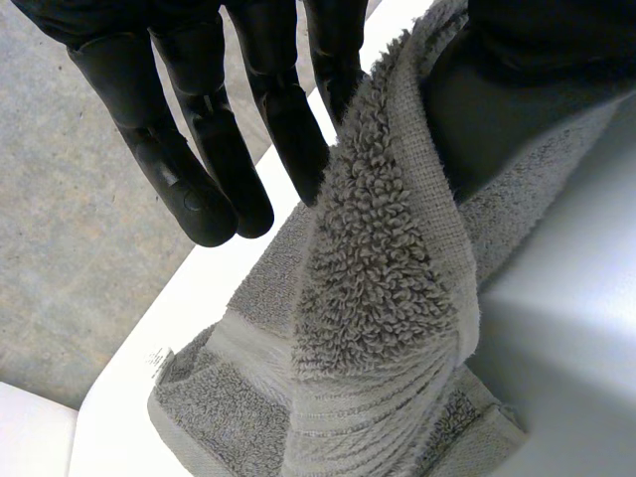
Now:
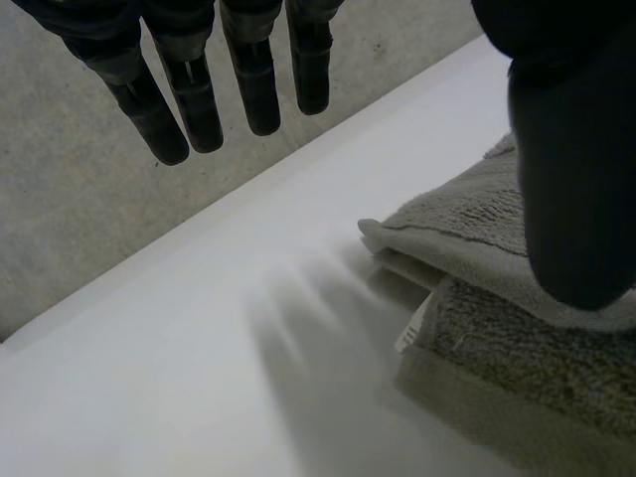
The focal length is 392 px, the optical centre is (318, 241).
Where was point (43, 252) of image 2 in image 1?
[84, 314]
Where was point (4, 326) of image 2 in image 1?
[72, 395]
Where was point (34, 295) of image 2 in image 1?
[89, 356]
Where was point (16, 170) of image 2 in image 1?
[34, 247]
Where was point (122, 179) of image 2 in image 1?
[132, 222]
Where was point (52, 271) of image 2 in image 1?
[98, 329]
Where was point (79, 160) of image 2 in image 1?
[88, 218]
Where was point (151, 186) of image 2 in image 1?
[159, 219]
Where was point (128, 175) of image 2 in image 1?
[136, 216]
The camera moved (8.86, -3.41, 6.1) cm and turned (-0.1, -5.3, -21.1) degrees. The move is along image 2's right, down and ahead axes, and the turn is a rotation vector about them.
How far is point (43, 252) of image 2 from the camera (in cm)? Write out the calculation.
Same point in image 1: (84, 314)
Lens distortion: small
Without the rotation = (84, 314) rotated by (0.1, 5.3, 21.1) degrees = (120, 231)
Parallax in x = 120 - 43 = 77 px
Pixels from centre = 120 - 318 = -198 px
Depth = (focal length · move right - pixels from centre · move ahead) / parallax = (392 · 8.86 - (-198) · 6.1) / 77 = (3473.12 - (-1207.8)) / 77 = 4680.92 / 77 = 60.8 cm
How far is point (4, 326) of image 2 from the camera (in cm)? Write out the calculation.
Same point in image 1: (72, 395)
Lens distortion: small
Without the rotation = (72, 395) rotated by (0.1, 5.3, 21.1) degrees = (84, 299)
Parallax in x = 84 - 4 = 80 px
Pixels from centre = 84 - 318 = -234 px
Depth = (focal length · move right - pixels from centre · move ahead) / parallax = (392 · 8.86 - (-234) · 6.1) / 80 = (3473.12 - (-1427.4)) / 80 = 4900.52 / 80 = 61.3 cm
